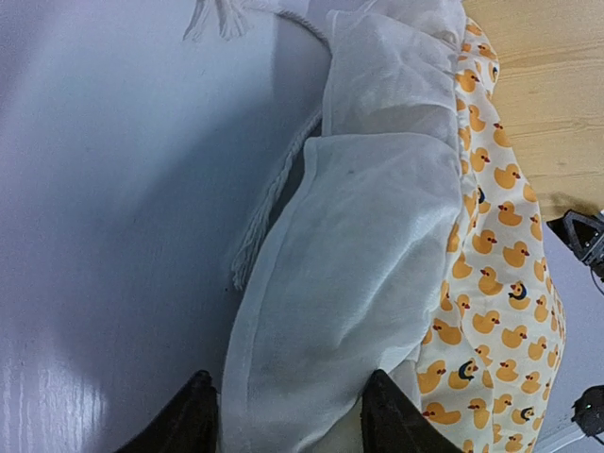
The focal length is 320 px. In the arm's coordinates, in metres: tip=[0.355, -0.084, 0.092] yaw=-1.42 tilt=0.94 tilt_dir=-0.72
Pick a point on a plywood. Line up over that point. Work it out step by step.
Plywood: at (548, 41)
Spot straight below the gripper: (291, 387)
Error right in the picture ≈ 0.217 m
Error up in the picture ≈ 0.223 m
Picture right, in the arm's axes = (cos(yaw), sin(yaw)) = (cos(-1.42), sin(-1.42)) = (0.150, -0.989)
Picture up, in the arm's axes = (-sin(yaw), cos(yaw)) = (0.989, 0.150)
Move = error right × picture right + error up × picture up = 0.217 × (0.150, -0.989) + 0.223 × (0.989, 0.150) = (0.253, -0.181) m
New position = tip + move = (0.355, -0.084) + (0.253, -0.181) = (0.608, -0.265) m
Length of the move = √(0.253² + (-0.181)²) = 0.311 m
Already lined up (within 0.02 m)? 0.311 ≥ 0.02, so no
